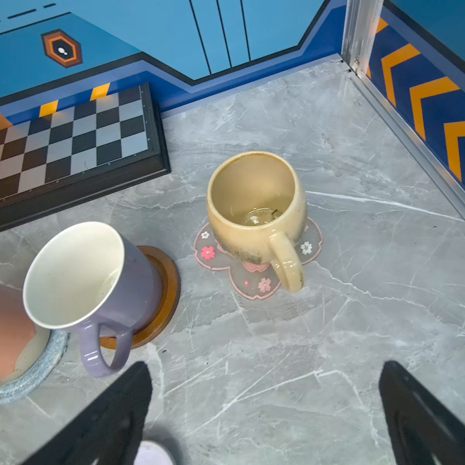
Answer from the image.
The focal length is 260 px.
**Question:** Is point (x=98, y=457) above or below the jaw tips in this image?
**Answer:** Point (x=98, y=457) appears below the jaw tips in the image.

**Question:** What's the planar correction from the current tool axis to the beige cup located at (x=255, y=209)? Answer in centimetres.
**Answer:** It's 0.7 cm left and 4.1 cm down.

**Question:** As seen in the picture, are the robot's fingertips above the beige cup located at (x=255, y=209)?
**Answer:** No.

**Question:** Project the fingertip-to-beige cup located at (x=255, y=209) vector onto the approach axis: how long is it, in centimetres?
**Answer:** That'd be 23.4 cm.

